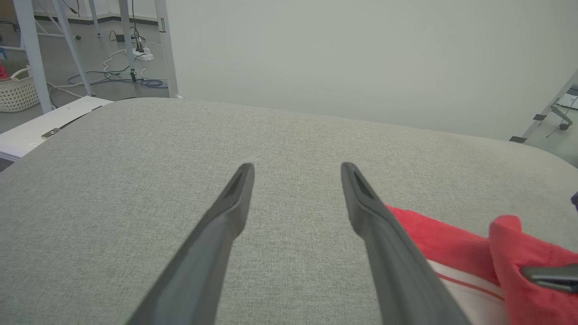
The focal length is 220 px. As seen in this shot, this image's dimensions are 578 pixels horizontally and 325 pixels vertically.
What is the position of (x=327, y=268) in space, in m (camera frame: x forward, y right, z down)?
(0.199, 0.036, 0.103)

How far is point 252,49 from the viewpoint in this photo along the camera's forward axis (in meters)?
0.601

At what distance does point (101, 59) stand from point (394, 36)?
1880 mm

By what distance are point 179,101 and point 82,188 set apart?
0.251m

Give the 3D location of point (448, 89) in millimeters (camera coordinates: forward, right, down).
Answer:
(649, 483, -198)

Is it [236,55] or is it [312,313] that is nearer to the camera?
[312,313]

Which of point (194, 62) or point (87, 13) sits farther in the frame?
point (87, 13)

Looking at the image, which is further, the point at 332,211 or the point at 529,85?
the point at 529,85

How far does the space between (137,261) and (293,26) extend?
0.588 metres

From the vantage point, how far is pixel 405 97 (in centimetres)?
66.8

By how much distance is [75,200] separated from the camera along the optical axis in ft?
0.710

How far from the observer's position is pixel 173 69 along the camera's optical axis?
2.110ft

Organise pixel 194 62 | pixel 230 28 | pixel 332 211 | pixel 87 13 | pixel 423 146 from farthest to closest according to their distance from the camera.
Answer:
pixel 87 13 → pixel 194 62 → pixel 230 28 → pixel 423 146 → pixel 332 211

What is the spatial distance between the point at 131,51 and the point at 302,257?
1619 mm

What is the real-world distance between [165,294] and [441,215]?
0.998 feet

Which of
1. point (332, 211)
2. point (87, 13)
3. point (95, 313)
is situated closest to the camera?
point (95, 313)

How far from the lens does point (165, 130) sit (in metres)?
0.330

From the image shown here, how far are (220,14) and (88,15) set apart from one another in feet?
8.206

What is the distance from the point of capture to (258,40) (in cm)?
58.6

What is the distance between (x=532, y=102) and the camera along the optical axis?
66.0 cm

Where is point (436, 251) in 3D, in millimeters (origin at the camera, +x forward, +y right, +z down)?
(217, 150, 97)

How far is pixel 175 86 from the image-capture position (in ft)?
2.218

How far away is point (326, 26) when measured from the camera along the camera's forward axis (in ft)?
1.836
